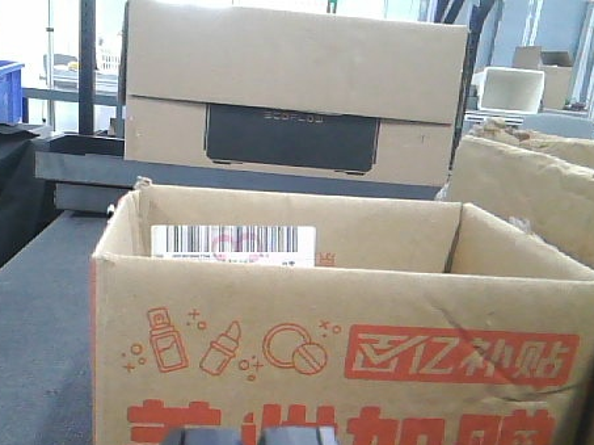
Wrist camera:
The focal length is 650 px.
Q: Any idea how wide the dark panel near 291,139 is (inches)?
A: Around 2.8 inches across.
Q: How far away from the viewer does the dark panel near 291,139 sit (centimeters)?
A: Depth: 88.8 centimeters.
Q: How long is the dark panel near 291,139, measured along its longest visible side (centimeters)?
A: Around 23.4 centimeters long.
